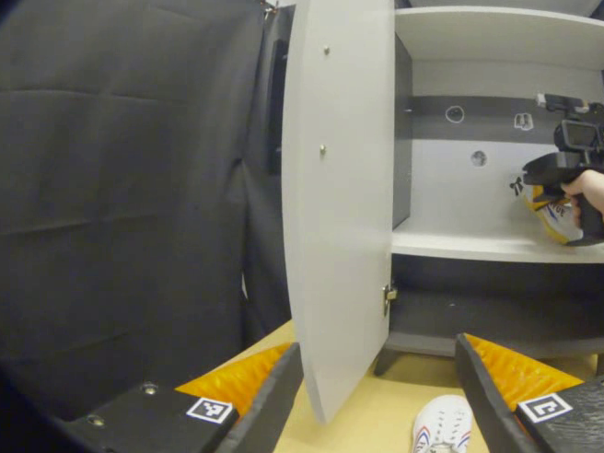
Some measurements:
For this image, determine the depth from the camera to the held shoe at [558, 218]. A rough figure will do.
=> I'd estimate 30 centimeters.
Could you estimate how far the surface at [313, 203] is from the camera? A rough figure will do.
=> About 23 centimeters.
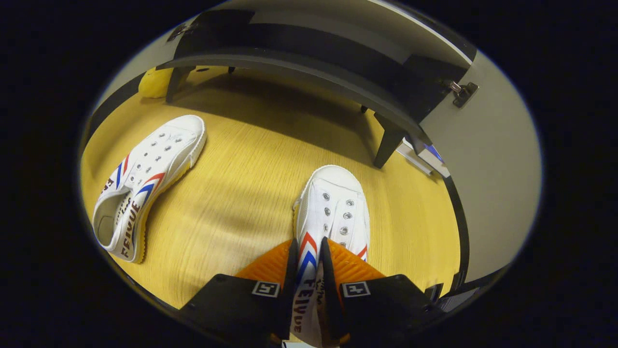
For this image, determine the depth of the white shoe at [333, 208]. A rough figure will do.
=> I'd estimate 15 centimeters.
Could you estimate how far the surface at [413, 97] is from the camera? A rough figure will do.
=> About 21 centimeters.
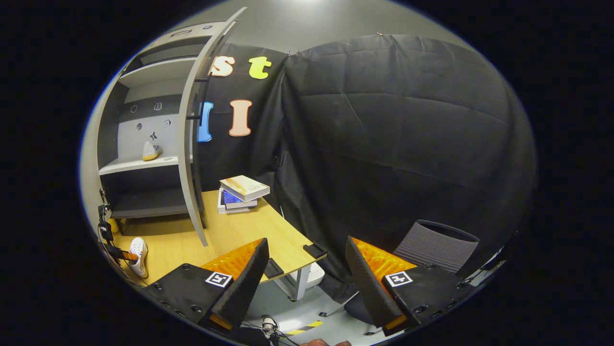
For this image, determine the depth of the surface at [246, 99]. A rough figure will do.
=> I'd estimate 87 centimeters.
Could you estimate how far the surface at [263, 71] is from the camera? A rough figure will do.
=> About 86 centimeters.
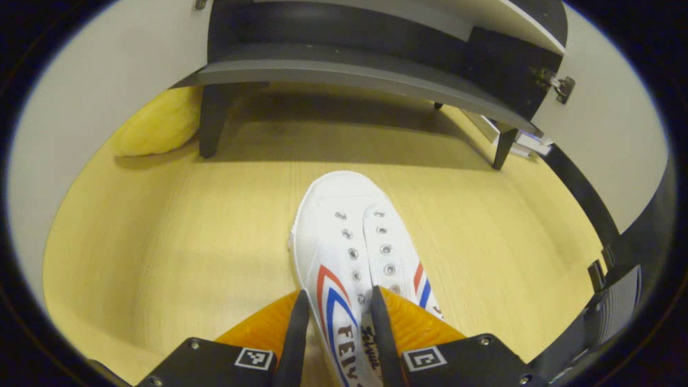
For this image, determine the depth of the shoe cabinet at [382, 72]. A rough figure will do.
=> I'd estimate 19 centimeters.
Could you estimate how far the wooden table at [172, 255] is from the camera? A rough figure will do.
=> About 14 centimeters.
